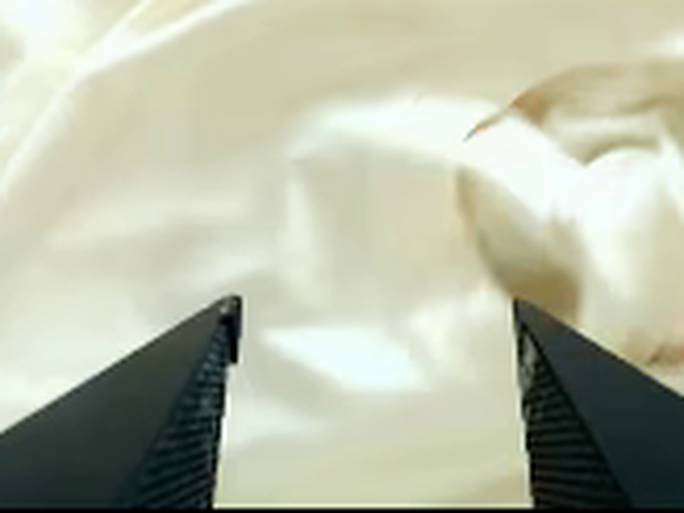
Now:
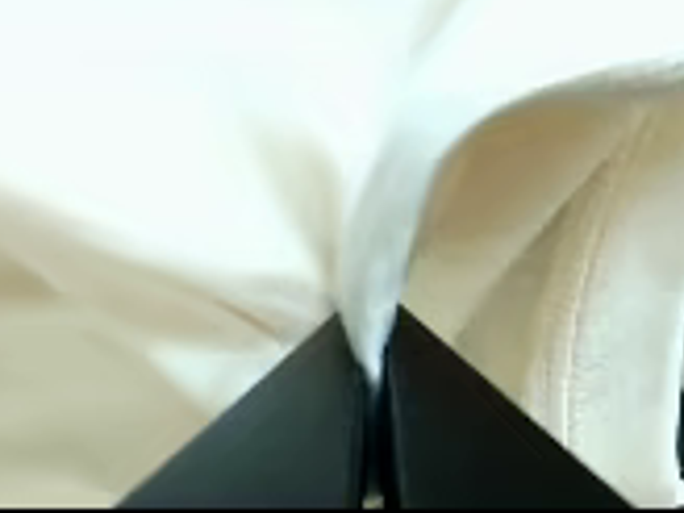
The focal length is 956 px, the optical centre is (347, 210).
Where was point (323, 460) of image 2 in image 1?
on the gripper
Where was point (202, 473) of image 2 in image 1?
on the gripper
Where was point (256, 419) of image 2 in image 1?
on the gripper
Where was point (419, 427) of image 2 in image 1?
on the gripper
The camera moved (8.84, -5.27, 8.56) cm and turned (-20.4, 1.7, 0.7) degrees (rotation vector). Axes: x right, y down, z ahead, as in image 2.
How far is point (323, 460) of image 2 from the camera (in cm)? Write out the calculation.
In image 1: it moves with the camera, so can't triangulate
Estimated depth ≈ 10.7 cm
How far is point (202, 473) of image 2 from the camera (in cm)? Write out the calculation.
In image 1: it moves with the camera, so can't triangulate
Estimated depth ≈ 10.3 cm
